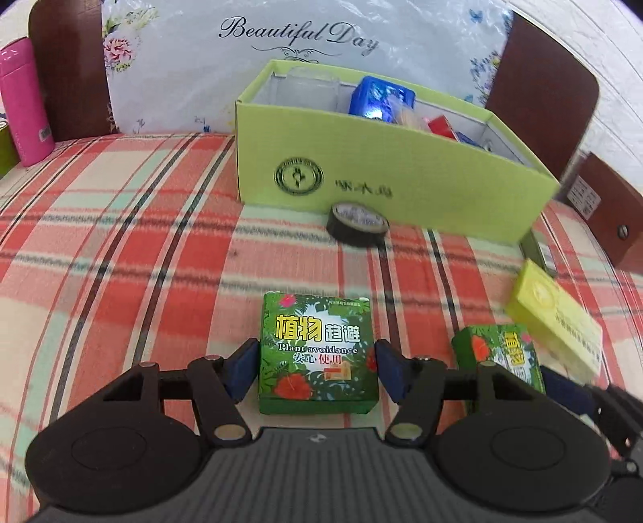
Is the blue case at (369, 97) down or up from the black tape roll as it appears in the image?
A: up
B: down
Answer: A
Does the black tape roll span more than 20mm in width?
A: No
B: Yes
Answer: B
